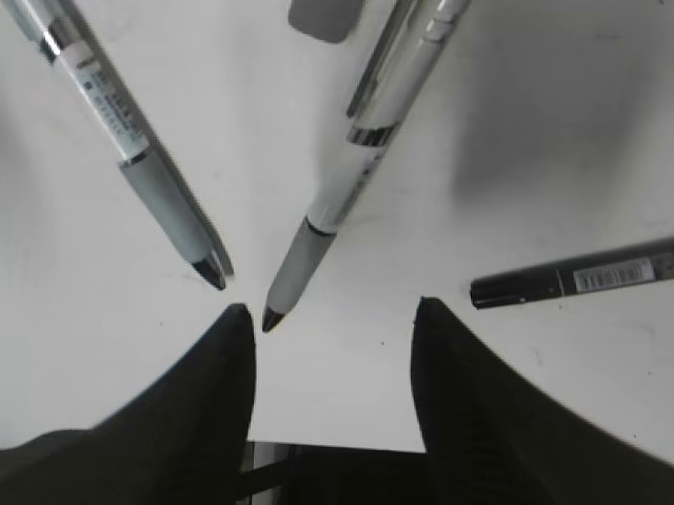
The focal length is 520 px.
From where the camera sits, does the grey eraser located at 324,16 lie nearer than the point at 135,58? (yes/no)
Yes.
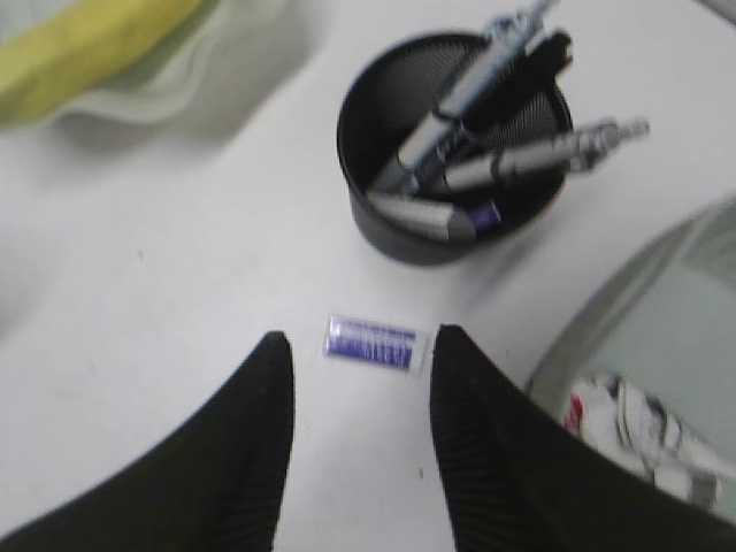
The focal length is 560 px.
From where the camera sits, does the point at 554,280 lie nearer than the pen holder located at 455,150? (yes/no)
No.
